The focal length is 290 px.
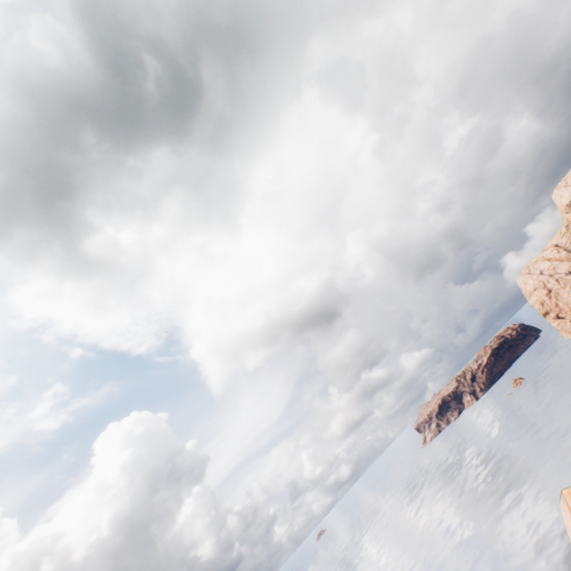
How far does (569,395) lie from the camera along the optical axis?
247 ft

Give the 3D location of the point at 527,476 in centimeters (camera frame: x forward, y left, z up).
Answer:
(6253, -5305, -4192)

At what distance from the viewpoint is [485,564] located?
171ft

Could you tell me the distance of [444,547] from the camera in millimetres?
68625

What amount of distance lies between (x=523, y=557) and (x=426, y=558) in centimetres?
3560

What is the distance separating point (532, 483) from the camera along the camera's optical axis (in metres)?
59.5

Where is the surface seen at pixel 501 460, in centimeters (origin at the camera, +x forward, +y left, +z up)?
(7881, -5973, -4840)

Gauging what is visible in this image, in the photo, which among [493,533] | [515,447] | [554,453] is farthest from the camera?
[515,447]

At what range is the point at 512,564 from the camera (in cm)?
4684

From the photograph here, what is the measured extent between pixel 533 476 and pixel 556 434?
1309 cm

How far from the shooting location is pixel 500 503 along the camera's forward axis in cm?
6306

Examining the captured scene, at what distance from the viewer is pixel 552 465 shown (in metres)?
58.3

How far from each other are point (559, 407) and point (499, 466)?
73.0 ft

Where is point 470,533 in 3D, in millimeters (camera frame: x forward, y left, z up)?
(64000, -41500, -55500)

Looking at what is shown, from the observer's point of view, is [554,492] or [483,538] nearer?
[554,492]

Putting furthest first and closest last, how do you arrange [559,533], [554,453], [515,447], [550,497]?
1. [515,447]
2. [554,453]
3. [550,497]
4. [559,533]

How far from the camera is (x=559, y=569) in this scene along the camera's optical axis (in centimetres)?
3906

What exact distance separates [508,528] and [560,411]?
3588 centimetres

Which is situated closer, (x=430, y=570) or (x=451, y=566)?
(x=451, y=566)

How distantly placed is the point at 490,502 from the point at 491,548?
15.6 metres

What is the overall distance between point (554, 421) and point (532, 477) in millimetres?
19366

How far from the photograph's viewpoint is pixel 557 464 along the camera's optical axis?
57375 mm

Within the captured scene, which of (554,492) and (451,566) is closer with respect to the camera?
(554,492)
